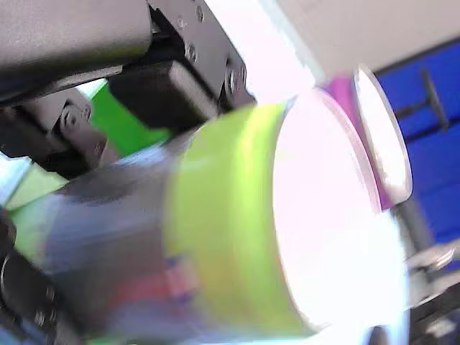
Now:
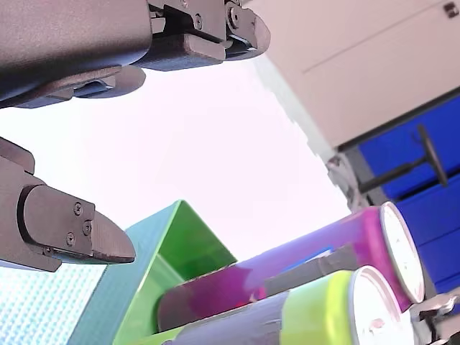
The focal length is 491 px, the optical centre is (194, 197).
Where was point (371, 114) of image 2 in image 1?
[373, 54]
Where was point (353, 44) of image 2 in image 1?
out of view
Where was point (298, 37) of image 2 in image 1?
out of view
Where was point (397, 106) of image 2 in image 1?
[399, 48]
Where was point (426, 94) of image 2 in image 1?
[429, 39]
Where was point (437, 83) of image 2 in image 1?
out of view
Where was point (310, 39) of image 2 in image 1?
out of view
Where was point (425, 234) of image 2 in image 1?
[426, 180]
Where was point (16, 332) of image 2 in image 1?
out of view
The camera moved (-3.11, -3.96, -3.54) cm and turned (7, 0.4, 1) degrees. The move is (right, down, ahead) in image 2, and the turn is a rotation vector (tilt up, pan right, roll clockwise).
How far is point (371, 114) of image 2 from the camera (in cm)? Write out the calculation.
Match in image 1: (373, 54)
Lens distortion: too large to triangulate
Estimated depth ≈ 234.7 cm
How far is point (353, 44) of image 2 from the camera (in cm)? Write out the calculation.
Match in image 1: out of view, so can't triangulate
Estimated depth ≈ 217.0 cm
